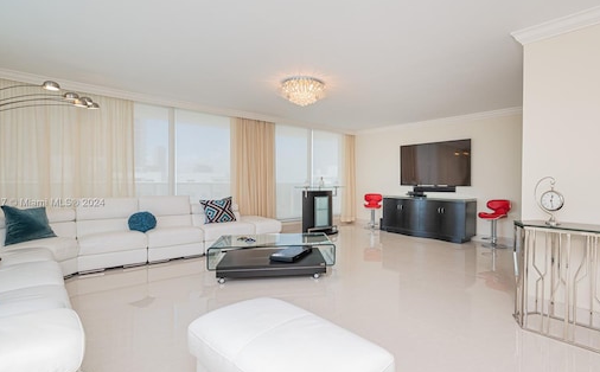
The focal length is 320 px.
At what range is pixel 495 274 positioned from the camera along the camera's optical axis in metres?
3.53

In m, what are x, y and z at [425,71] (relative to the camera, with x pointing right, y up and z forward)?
(1.50, 1.35, 3.72)

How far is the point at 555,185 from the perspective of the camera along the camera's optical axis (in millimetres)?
2482

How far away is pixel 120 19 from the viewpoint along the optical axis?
2862mm

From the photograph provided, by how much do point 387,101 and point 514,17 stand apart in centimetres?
264

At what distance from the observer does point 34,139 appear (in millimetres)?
4521

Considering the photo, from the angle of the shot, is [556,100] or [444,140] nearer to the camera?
[556,100]

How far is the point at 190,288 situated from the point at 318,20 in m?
2.77

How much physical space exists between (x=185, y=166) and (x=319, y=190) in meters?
2.81

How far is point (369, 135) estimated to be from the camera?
25.9 ft

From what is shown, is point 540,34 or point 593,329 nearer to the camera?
point 593,329

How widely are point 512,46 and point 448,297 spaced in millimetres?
2498

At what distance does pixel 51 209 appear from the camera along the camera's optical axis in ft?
14.2

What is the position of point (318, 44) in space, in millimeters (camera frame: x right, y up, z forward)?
(195, 1350, 3126)

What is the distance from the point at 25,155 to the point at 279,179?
3919 mm

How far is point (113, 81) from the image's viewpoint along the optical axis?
4542 millimetres

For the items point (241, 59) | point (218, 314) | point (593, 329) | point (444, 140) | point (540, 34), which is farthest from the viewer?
point (444, 140)

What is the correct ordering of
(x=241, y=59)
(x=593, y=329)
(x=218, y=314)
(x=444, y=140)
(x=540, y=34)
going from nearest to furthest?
(x=218, y=314) → (x=593, y=329) → (x=540, y=34) → (x=241, y=59) → (x=444, y=140)

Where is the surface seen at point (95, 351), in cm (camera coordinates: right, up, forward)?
(-128, -106, 211)

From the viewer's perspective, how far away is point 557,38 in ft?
8.22

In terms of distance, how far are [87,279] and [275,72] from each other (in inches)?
124

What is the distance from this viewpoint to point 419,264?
4.03m

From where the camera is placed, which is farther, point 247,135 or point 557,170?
point 247,135
